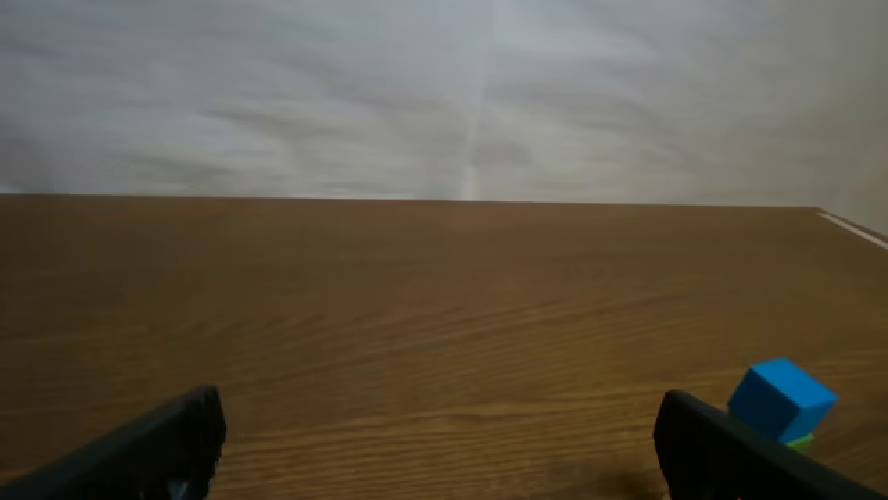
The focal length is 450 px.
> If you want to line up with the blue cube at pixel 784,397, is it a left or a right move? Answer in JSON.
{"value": "right"}
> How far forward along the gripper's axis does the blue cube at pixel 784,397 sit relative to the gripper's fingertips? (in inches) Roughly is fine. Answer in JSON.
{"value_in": 4}
